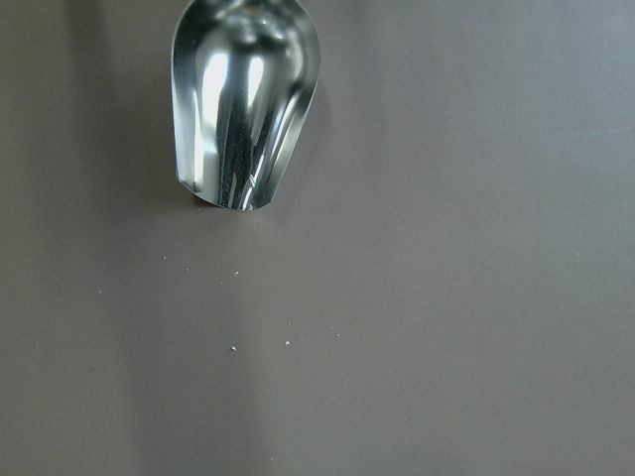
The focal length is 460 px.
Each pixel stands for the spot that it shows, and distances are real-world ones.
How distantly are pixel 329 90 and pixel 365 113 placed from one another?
31 mm

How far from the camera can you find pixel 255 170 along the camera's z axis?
0.32 meters

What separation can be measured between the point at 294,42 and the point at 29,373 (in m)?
0.31

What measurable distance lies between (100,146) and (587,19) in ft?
1.20

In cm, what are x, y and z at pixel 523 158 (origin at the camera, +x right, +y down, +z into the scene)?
(14.9, -5.7, 33.3)

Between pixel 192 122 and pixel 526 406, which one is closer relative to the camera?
pixel 192 122

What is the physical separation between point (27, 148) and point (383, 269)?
276 millimetres

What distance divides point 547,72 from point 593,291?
0.16 meters

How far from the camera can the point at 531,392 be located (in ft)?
1.10

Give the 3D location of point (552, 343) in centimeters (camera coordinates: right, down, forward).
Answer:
(17.0, 7.8, 33.5)

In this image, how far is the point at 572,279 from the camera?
33.4cm

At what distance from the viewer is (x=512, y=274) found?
33.4 cm

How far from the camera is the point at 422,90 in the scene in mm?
333

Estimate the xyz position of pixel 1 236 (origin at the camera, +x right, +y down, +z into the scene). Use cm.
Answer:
(-23.4, 0.0, 33.8)

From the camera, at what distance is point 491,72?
1.091ft

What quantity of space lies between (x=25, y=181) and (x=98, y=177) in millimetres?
55

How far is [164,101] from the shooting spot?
1.101 feet

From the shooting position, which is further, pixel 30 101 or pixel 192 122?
pixel 30 101

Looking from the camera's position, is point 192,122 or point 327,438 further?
point 327,438

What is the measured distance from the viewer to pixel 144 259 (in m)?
0.34

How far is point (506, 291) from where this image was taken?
33.5 cm
